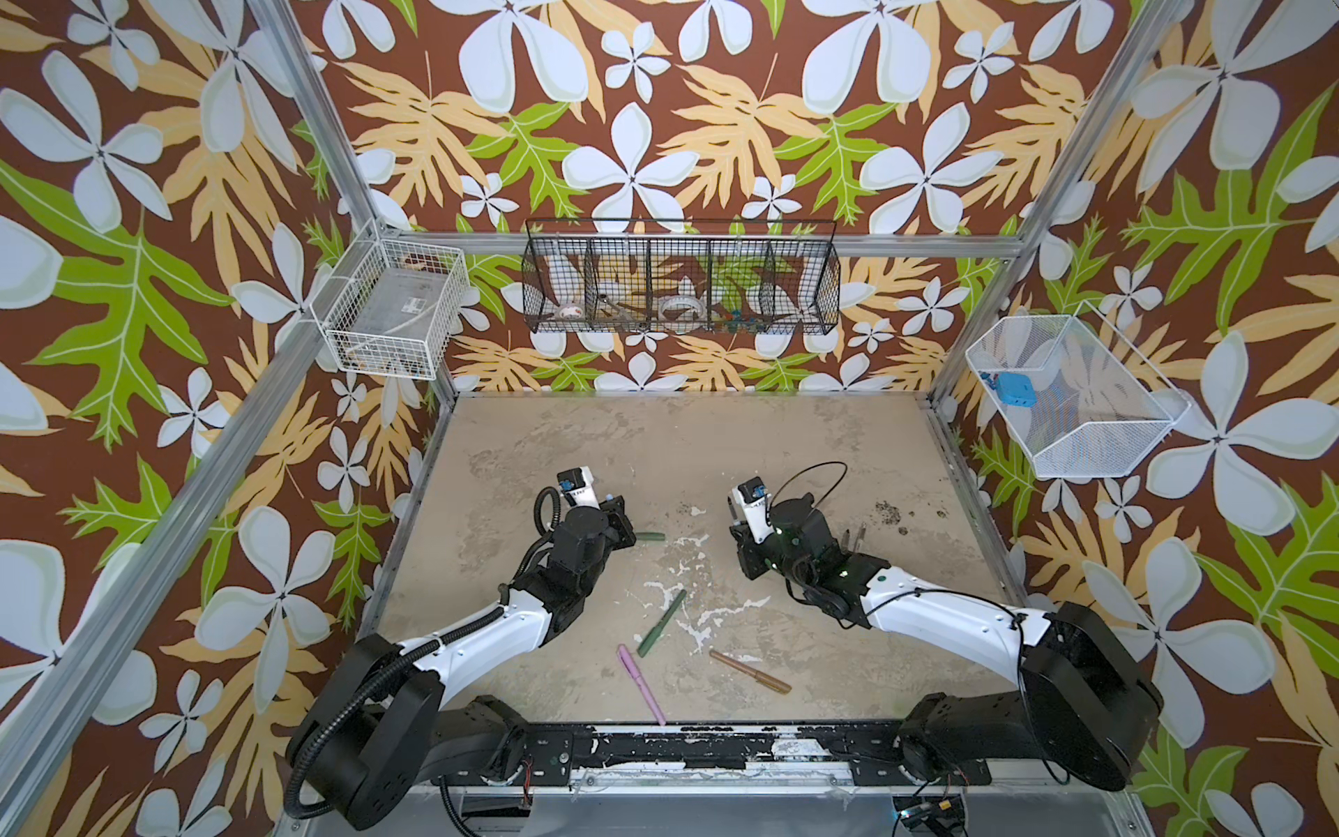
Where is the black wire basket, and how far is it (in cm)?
(652, 275), 98.5 cm
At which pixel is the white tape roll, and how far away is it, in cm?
(686, 310), 109.4 cm
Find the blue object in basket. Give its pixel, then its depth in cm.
(1018, 390), 87.3 cm
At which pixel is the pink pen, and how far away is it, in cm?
(623, 651), 84.7 cm
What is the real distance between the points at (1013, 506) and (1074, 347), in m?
0.32
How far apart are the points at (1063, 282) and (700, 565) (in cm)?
79.8
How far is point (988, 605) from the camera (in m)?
0.51
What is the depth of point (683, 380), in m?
1.24
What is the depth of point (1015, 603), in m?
0.93
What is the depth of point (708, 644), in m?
0.86
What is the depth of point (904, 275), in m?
1.03
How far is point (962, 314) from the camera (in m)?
1.09
